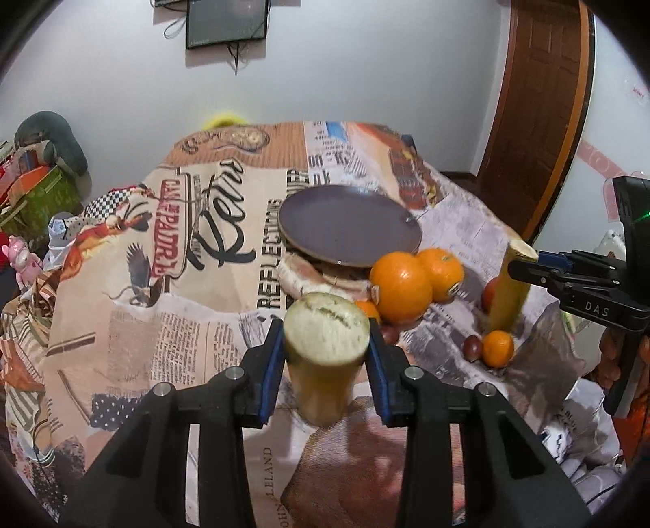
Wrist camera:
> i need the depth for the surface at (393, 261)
That's 0.215 m.
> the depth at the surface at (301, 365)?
It's about 0.094 m away.
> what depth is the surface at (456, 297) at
Roughly 0.261 m.
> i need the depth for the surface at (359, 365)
The depth is 0.096 m.
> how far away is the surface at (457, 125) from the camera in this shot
Roughly 1.591 m.
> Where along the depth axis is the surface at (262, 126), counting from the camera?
It's about 0.593 m away.
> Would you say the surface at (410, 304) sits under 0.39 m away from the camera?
yes
